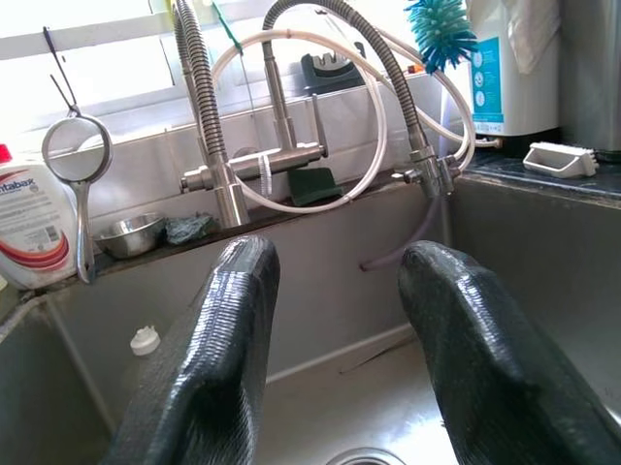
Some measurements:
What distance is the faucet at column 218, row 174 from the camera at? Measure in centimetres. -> approx. 29.6 centimetres
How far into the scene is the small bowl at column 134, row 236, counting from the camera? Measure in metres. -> approx. 0.458 metres
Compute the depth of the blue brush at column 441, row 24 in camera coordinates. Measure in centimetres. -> approx. 39.5 centimetres
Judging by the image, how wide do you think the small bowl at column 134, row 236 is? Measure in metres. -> approx. 0.078 metres
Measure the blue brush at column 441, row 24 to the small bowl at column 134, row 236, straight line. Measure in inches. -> approx. 16.1 inches
